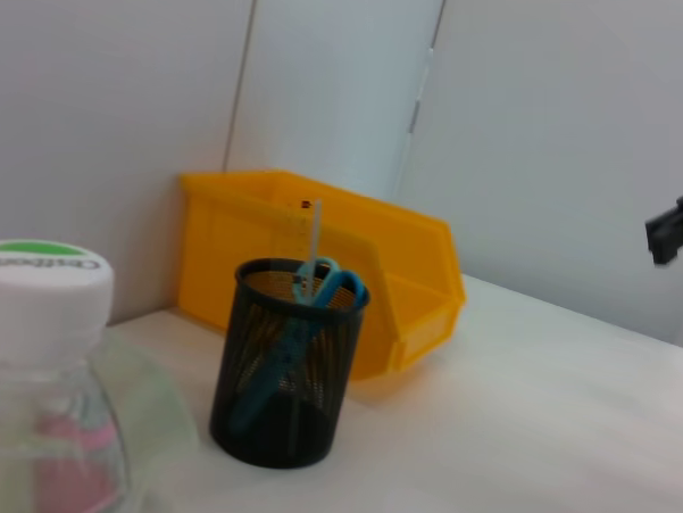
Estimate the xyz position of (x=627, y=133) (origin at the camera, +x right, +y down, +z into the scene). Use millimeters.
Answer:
(344, -148, 842)

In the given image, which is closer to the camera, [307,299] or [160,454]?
[160,454]

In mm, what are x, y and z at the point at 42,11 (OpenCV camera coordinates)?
(-179, -147, 416)

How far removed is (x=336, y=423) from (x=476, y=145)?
0.582 m

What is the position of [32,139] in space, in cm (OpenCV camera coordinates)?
(-19.4, -7.3, 43.6)

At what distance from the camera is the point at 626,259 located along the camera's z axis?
86.8cm

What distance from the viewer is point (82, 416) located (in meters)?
0.159

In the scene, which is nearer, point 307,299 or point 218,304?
point 307,299

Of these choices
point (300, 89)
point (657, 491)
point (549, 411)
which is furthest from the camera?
point (300, 89)

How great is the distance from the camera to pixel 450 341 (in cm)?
67.0

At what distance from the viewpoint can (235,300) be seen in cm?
40.1

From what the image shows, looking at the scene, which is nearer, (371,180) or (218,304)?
(218,304)

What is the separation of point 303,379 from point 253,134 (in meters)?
0.304

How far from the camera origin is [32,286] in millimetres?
142

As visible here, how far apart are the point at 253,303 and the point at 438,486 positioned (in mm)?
162

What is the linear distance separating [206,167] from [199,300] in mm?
113

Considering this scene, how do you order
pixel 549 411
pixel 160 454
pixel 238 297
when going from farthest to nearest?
1. pixel 549 411
2. pixel 238 297
3. pixel 160 454

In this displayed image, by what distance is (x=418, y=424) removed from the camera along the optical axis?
0.495 m

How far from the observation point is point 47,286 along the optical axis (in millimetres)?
143

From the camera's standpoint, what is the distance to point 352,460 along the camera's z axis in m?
0.433

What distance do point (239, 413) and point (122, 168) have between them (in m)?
0.210

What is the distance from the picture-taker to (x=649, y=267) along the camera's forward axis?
33.81 inches

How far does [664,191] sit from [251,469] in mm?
648
